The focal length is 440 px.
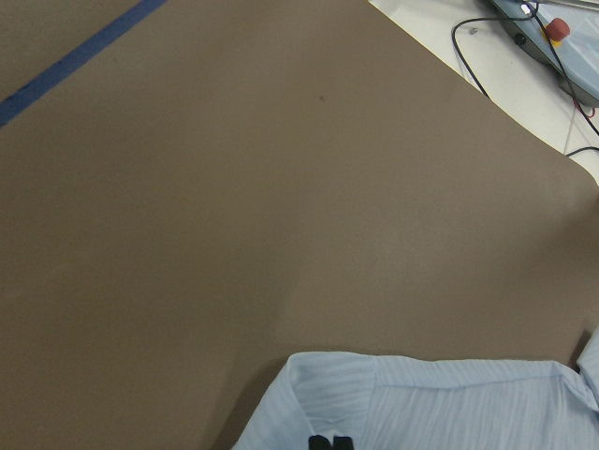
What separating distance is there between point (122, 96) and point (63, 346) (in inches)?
5.36

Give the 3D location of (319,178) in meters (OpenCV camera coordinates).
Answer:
(0.012, -0.031, 0.273)

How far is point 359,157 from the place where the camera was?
0.956ft

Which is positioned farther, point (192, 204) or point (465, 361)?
point (465, 361)

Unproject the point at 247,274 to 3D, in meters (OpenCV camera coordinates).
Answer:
(-0.028, 0.025, 0.233)

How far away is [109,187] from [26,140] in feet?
0.148

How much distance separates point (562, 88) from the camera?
24.08 inches

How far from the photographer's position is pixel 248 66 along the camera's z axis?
0.284 metres

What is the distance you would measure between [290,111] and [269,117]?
0.017 m

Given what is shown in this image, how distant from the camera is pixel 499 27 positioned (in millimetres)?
607

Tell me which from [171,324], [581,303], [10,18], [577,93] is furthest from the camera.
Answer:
[577,93]

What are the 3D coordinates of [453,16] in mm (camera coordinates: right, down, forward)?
(204, -280, 577)

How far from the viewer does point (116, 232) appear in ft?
0.707

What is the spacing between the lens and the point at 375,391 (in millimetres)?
234

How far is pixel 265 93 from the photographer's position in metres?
0.281

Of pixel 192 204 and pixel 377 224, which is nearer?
pixel 192 204

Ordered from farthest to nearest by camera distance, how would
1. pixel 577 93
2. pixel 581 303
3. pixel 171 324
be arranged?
pixel 577 93 → pixel 581 303 → pixel 171 324

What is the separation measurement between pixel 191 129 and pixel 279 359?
0.137m

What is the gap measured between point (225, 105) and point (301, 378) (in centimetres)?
16.5

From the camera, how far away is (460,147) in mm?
333

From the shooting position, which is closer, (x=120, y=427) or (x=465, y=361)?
(x=120, y=427)

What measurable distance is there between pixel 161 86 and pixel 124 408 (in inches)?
6.84

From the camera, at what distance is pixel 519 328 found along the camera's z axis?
0.290 metres
